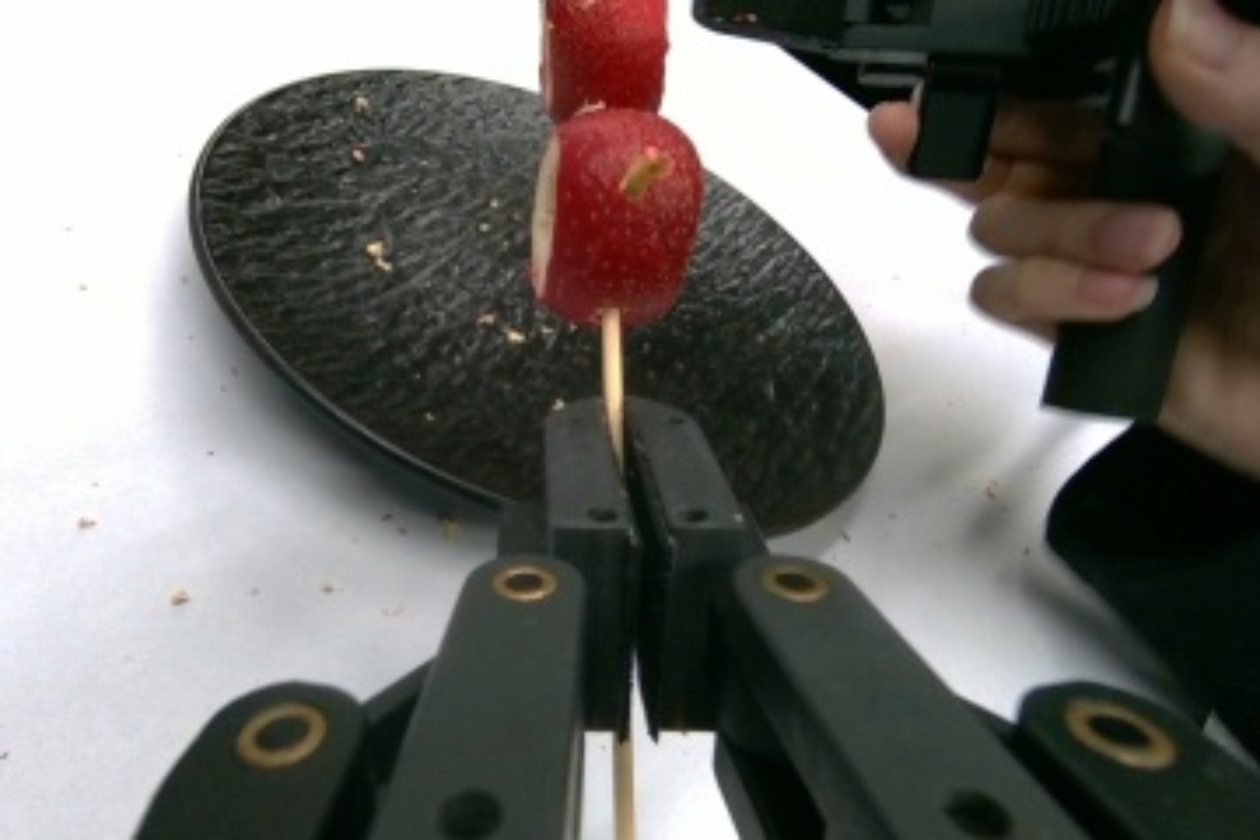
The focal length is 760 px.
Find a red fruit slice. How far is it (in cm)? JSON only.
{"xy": [621, 183], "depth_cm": 9.7}
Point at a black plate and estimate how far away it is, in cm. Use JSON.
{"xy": [372, 155], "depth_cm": 24.2}
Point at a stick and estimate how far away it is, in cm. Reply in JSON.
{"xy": [614, 390], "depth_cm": 11.3}
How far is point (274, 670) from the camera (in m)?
0.136
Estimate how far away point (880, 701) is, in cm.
5.5
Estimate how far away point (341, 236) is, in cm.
21.0
